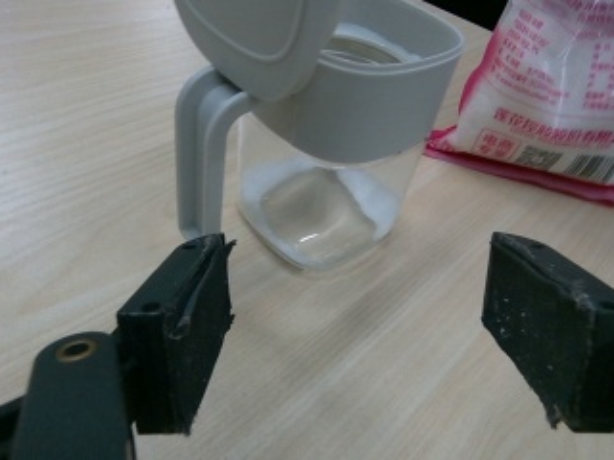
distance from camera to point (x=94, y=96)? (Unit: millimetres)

280 mm.

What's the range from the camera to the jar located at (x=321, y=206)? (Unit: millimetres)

233 mm.

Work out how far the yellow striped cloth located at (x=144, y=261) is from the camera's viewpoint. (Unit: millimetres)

Not found.

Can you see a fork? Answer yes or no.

No.

